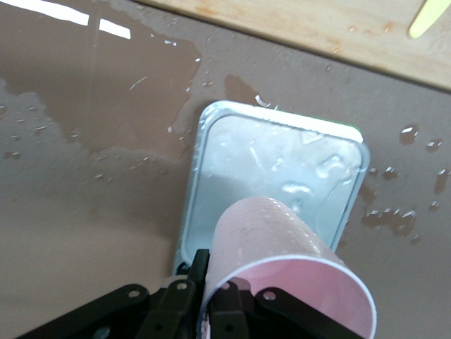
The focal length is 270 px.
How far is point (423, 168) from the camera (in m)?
0.276
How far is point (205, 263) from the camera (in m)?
0.146
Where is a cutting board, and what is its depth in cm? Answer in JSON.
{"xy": [361, 32], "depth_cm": 22.0}
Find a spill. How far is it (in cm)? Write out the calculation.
Location: (409, 133)
Edges: (409, 125), (409, 143)
Size in pixels = 143 − 125 = 18 px
True size ≈ 1.8 cm
Depth = focal length × true size ÷ size in pixels = 270 × 1.8 ÷ 18 = 27.0 cm
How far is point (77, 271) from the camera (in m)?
0.289
